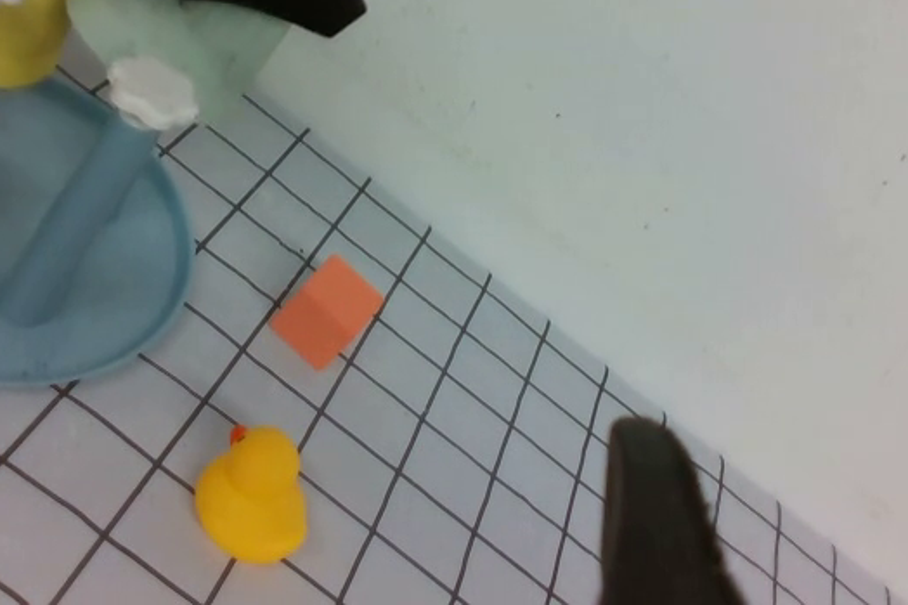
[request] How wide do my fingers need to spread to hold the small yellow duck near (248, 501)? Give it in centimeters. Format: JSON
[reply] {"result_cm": 4.0}
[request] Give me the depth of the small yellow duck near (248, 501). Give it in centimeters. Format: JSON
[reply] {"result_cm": 38.6}
